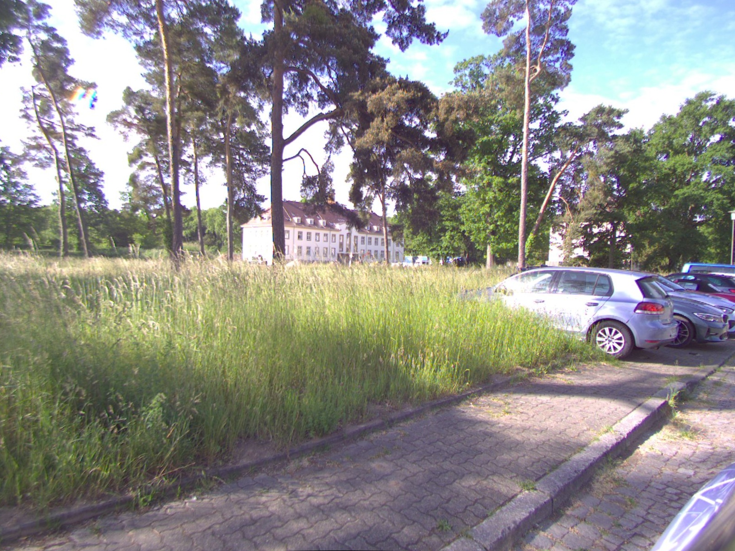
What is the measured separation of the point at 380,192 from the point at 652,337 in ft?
31.2

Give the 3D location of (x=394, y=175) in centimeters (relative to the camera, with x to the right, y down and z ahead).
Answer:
(60, -216, 1021)

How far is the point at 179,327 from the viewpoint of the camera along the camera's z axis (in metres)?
4.21

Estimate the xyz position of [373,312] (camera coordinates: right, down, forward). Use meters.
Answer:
(0.07, 0.42, 5.47)

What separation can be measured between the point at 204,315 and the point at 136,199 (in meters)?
55.5

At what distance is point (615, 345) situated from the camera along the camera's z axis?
7.76 metres

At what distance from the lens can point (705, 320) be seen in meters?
9.16

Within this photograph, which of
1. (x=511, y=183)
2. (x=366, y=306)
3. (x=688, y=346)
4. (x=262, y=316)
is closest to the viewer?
(x=262, y=316)

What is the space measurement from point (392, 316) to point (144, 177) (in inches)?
2112

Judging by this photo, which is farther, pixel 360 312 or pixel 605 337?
pixel 605 337

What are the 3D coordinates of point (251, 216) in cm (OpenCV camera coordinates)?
(-1374, -670, 5305)

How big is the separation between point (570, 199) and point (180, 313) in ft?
191

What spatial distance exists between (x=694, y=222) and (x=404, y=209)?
238 feet

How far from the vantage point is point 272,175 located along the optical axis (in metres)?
14.4

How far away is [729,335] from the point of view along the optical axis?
11.3 meters

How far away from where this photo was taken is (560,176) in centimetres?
5410

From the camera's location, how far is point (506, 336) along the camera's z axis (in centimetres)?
627

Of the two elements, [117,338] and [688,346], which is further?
[688,346]

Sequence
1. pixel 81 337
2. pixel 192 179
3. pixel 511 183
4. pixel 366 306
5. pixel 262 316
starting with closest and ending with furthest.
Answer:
pixel 81 337
pixel 262 316
pixel 366 306
pixel 192 179
pixel 511 183

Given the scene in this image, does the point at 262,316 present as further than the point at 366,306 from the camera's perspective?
No

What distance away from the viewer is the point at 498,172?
60046 millimetres

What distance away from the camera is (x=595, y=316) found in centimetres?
796

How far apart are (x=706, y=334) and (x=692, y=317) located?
37 centimetres
